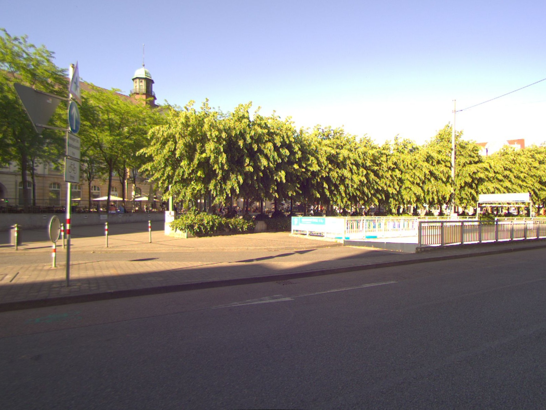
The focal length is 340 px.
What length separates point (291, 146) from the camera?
2221 cm

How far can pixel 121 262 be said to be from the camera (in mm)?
8657

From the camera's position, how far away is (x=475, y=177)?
29.9 m

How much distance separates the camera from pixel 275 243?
13.8 meters

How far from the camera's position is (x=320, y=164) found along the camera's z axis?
957 inches

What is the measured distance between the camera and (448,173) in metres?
29.2

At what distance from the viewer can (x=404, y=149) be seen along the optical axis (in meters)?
29.4

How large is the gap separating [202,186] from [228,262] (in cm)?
990

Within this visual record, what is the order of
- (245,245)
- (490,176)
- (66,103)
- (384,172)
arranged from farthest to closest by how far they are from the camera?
(490,176) → (384,172) → (245,245) → (66,103)

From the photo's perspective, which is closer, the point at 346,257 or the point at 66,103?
the point at 66,103

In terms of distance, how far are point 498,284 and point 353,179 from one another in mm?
18862

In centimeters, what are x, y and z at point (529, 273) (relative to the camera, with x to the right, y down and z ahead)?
(608, 156, 798)

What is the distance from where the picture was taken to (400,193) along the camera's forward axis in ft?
93.8

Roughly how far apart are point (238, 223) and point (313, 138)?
884 centimetres

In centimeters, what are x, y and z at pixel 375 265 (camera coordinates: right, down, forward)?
(284, 163, 932)

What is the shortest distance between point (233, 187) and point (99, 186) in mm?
56606

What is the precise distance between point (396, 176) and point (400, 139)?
3.27 metres

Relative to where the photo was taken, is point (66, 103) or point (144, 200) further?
point (144, 200)

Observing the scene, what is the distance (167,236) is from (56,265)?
836 cm

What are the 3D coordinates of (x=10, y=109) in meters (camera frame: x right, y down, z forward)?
(-17.46, -6.08, 22.35)

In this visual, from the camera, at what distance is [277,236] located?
16.2 m

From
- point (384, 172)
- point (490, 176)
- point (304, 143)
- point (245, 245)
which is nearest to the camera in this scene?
point (245, 245)

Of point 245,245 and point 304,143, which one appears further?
point 304,143
